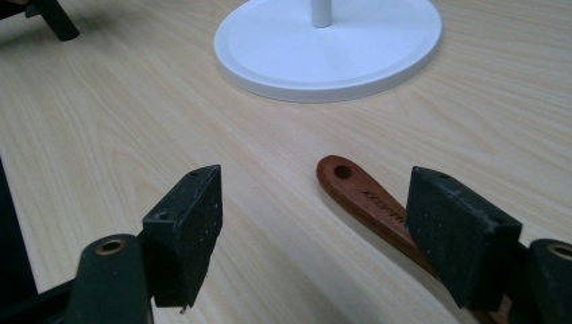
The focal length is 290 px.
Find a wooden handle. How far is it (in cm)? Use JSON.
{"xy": [364, 199], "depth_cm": 15.1}
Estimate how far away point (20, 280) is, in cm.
16.0
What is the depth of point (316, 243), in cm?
15.3
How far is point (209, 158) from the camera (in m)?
0.201
